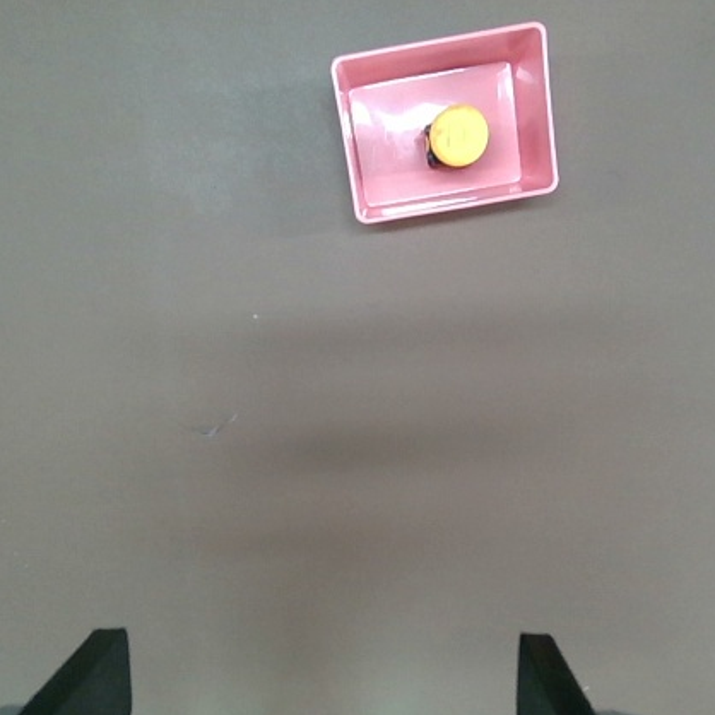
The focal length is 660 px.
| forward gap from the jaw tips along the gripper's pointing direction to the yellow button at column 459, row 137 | 304 mm. |
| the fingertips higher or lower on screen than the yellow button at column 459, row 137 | Lower. |
